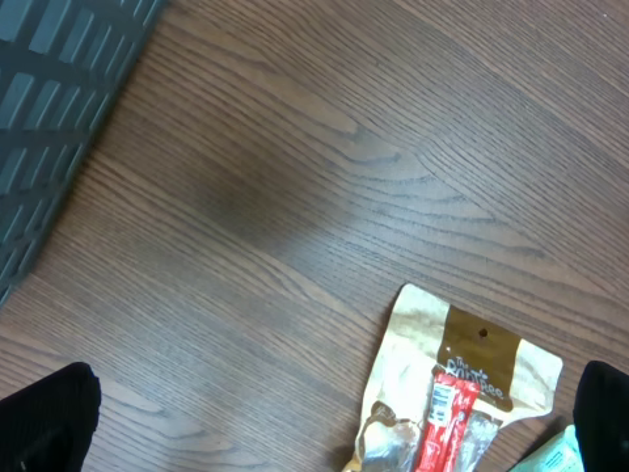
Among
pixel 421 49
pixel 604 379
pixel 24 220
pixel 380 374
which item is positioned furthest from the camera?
pixel 380 374

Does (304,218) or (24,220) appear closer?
(24,220)

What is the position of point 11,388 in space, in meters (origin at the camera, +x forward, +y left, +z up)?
(0.361, 0.254, -0.128)

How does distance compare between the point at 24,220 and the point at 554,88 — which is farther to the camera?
the point at 554,88

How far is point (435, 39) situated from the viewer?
0.315 meters

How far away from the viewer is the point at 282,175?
331 mm

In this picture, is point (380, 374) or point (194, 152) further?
point (380, 374)

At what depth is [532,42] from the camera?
0.317m

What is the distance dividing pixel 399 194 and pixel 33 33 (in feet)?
0.809

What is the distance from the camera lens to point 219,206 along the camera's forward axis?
0.334m

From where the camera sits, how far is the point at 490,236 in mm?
342

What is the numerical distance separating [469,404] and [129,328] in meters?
0.279

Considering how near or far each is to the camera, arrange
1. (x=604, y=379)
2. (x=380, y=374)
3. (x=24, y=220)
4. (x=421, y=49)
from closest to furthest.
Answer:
(x=604, y=379) < (x=24, y=220) < (x=421, y=49) < (x=380, y=374)

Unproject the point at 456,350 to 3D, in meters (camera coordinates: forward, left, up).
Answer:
(0.337, -0.115, -0.092)

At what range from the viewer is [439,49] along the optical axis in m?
0.316

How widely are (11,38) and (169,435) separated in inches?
12.66

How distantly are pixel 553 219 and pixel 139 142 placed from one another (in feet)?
1.092

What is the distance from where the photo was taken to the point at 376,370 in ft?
1.147

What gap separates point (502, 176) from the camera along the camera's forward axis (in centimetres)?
33.4

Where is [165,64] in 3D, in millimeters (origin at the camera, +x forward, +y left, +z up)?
(315, 109, 126)

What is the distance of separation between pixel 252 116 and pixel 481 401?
11.05 inches

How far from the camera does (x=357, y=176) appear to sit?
332 mm

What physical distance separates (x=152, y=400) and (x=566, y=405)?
36.4 cm
